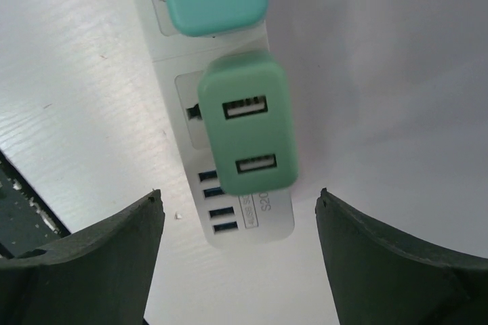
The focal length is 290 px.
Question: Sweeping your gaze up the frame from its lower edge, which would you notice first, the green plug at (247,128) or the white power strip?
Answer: the white power strip

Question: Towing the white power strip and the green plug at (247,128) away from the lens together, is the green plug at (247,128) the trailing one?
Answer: yes

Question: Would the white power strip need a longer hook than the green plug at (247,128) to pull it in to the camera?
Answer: yes

